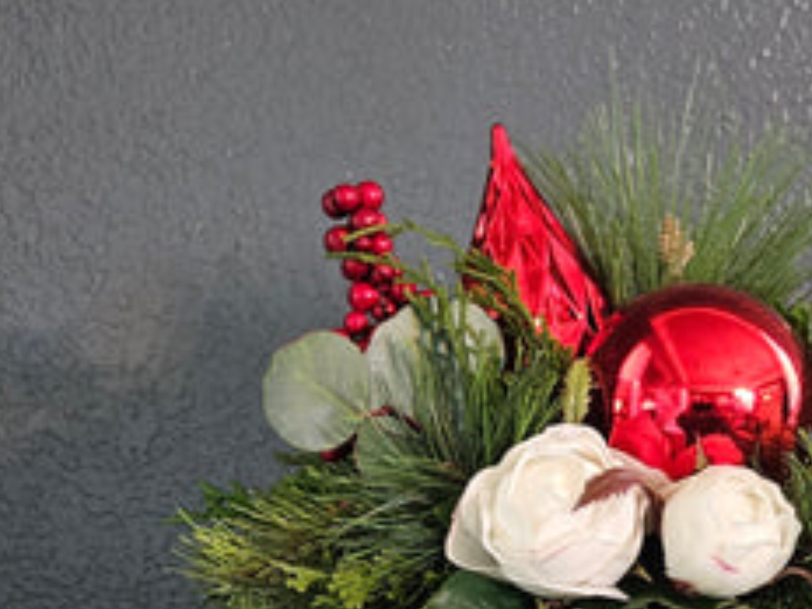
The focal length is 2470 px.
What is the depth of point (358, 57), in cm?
132.8
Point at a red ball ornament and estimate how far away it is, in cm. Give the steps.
Location: (701, 379)
Edge pixels: (589, 355), (799, 400)
Size in pixels = sqrt((799 - 589)**2 + (400 - 355)**2) = 215 px
Actual size ~ 8.8 cm
Depth = focal length * actual size / size in pixels = 2470 * 8.8 / 215 = 101.1 cm
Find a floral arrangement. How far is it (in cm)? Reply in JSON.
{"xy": [663, 540], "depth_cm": 98.3}
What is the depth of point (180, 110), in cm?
132.7
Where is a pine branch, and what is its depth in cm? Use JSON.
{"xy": [687, 208], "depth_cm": 116.4}
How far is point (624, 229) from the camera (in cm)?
111.8
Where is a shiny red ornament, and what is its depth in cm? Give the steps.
Location: (537, 250)
Edge pixels: (491, 131), (582, 344)
Size in pixels = sqrt((582 - 491)**2 + (344 - 131)**2) = 232 px
Actual size ~ 10.0 cm
Depth = focal length * actual size / size in pixels = 2470 * 10.0 / 232 = 106.5 cm
